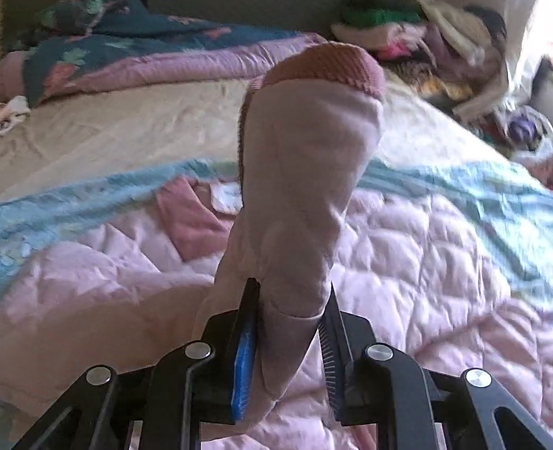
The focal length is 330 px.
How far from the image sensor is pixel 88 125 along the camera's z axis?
72.5cm

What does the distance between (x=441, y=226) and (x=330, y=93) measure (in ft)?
1.14

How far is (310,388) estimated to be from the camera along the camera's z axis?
0.23m

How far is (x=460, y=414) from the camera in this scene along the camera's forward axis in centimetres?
5.5

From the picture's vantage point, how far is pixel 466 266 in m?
0.31

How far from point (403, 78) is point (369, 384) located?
166.4 centimetres

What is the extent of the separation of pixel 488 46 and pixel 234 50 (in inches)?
55.47

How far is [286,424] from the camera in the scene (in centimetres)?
21.2

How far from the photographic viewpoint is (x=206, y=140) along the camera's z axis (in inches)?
25.59

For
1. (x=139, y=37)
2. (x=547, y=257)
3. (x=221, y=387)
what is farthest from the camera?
(x=139, y=37)

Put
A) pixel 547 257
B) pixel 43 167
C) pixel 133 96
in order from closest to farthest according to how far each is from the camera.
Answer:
pixel 547 257, pixel 43 167, pixel 133 96

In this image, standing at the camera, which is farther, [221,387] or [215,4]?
[215,4]

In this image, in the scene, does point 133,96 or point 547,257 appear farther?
point 133,96

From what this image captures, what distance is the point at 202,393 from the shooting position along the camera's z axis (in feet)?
0.22

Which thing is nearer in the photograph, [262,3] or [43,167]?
[43,167]

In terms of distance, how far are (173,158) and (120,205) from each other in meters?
0.19

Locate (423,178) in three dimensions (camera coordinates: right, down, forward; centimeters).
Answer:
(26.4, -8.3, 54.2)

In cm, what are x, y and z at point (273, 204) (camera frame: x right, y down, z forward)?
(-0.1, -0.5, 8.4)

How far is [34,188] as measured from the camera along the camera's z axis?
485mm

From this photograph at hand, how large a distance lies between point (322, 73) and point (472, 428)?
0.09m

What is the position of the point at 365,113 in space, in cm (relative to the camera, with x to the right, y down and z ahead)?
(2.2, -2.7, 7.4)

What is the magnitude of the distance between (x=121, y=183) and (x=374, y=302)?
0.41 metres

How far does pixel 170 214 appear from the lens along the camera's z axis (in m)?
0.38
